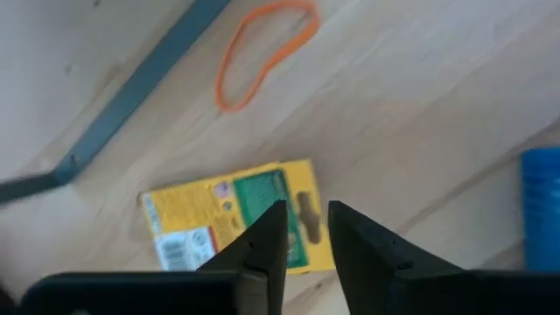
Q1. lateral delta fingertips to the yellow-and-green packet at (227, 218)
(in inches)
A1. 1.7 to the left

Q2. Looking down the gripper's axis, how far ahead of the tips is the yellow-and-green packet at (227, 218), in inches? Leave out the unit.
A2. 2.3

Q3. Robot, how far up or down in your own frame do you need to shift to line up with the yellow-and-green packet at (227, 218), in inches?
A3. 1.5 down

